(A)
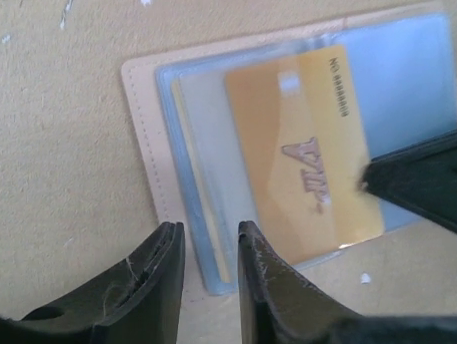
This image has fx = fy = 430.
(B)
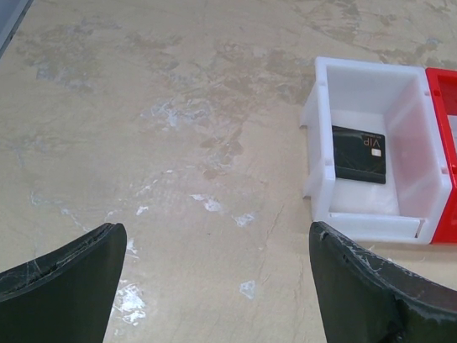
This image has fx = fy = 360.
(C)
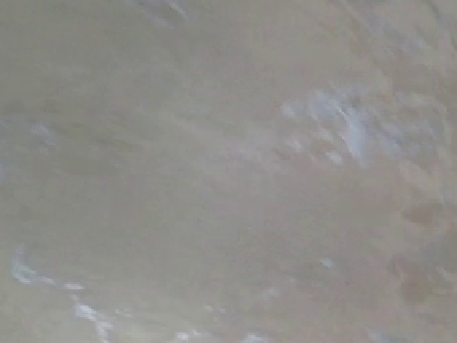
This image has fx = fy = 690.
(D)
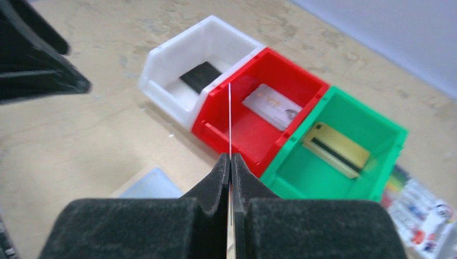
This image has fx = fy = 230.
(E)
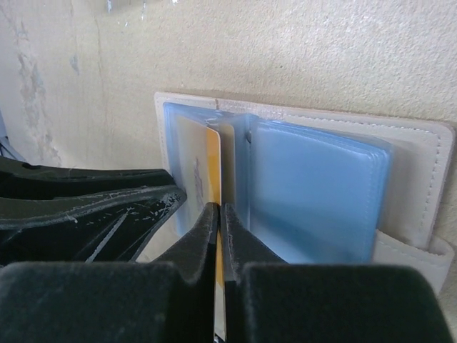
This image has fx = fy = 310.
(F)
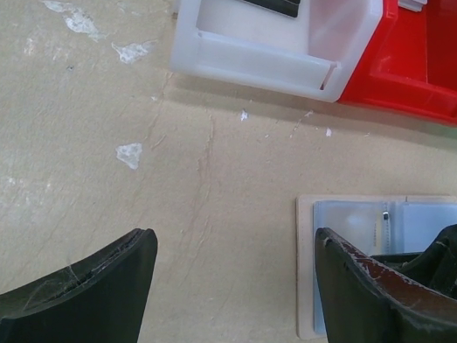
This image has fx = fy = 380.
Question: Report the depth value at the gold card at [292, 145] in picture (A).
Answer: Looks like 17.7 centimetres.

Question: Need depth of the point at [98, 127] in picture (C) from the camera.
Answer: Close to 34.2 centimetres.

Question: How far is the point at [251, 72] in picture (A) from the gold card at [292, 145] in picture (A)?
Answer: That's roughly 3.4 centimetres.

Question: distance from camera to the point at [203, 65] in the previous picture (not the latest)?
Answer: I'd say 16.6 centimetres.

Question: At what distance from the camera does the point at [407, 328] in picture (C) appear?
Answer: Roughly 30.9 centimetres from the viewpoint.

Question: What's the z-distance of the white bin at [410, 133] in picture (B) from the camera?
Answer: It's roughly 37.6 centimetres from the lens.

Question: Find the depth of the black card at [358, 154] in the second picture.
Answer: Roughly 41.3 centimetres.

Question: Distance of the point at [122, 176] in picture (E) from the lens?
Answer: Close to 18.1 centimetres.

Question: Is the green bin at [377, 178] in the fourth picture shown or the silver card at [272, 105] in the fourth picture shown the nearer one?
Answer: I'd say the green bin.

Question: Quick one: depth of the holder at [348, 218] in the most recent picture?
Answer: About 28.2 centimetres.

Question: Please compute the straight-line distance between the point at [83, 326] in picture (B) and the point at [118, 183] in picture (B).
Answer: Best guess: 28.9 centimetres.

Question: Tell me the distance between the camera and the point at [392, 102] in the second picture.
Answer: Close to 41.6 centimetres.

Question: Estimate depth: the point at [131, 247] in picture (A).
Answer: About 17.4 centimetres.

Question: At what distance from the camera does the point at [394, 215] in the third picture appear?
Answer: Somewhere near 32.6 centimetres.

